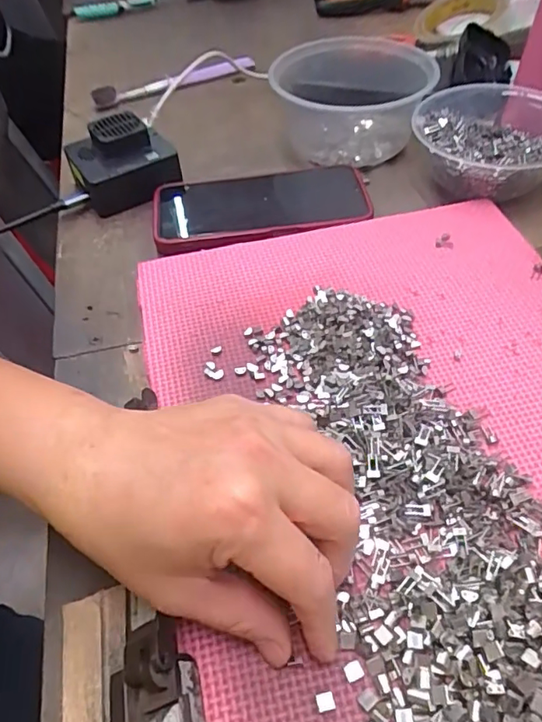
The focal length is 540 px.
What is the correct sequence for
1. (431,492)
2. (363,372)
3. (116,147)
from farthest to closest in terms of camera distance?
1. (116,147)
2. (363,372)
3. (431,492)

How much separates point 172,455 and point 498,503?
157 mm

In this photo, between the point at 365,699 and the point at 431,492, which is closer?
the point at 365,699

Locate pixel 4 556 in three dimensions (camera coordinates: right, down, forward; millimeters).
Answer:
(-493, 363, 980)

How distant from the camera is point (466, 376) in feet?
1.000

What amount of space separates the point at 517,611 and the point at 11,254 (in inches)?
25.51

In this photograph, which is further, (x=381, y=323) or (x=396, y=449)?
(x=381, y=323)

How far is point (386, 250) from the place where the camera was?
375mm

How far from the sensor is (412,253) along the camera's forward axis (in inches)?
14.62

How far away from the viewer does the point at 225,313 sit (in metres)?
0.344

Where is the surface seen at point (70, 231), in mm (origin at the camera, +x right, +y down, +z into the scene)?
(-162, -104, 436)

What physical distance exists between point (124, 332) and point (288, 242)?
0.135 metres

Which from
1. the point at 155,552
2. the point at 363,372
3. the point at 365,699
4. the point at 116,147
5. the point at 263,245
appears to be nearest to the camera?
the point at 155,552

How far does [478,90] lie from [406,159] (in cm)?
8.3

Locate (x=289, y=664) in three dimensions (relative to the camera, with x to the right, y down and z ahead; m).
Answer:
(0.008, 0.123, 0.213)

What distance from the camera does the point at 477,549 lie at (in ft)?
0.772

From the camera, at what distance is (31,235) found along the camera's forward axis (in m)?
1.018

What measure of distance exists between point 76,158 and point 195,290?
0.611 ft

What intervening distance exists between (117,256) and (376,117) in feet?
0.905

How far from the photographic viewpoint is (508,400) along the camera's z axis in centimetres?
29.3

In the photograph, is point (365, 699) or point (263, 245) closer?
point (365, 699)

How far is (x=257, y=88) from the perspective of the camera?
0.611 metres

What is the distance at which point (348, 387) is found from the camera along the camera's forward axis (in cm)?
29.3
